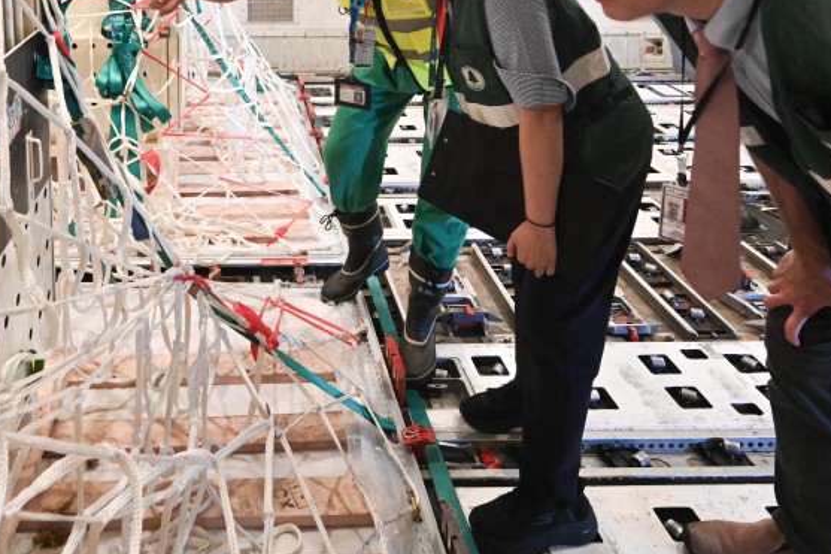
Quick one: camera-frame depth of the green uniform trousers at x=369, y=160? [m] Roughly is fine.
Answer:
2.7
